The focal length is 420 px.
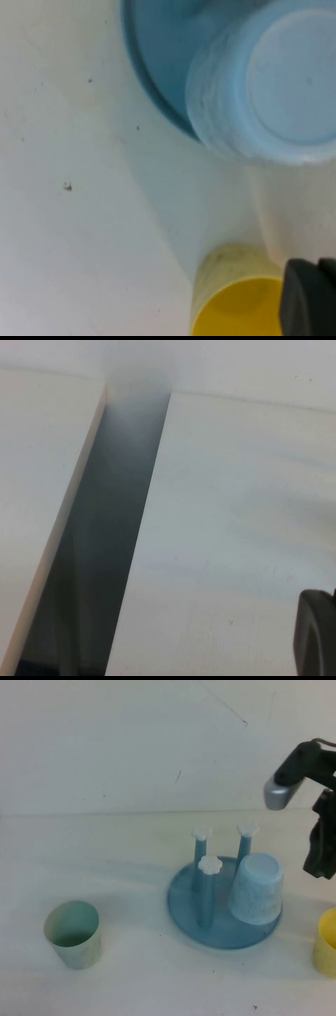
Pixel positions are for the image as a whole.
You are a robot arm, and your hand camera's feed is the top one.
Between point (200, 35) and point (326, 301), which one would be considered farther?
point (200, 35)

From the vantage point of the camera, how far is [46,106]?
1.007ft

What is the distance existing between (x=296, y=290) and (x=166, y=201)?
8.56 inches

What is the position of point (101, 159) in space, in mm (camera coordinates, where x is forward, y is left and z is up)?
(313, 49, 6)

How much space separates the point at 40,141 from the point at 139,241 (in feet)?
0.347

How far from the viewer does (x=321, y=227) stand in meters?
0.328

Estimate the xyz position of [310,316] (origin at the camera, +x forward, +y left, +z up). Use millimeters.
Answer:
(88, -29, -30)

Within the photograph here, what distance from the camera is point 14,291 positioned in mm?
323

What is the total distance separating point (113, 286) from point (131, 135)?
0.117 meters

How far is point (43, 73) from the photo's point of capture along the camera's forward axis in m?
0.305

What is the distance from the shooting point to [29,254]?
0.319 meters

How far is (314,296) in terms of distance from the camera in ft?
0.314

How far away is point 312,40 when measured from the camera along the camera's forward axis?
158 mm

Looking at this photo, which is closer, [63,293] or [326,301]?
[326,301]

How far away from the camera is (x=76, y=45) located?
0.305m

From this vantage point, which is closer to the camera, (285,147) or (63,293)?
(285,147)

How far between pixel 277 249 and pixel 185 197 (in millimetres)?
80

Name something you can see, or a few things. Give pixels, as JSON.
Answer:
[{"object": "yellow cup", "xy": [239, 308]}]
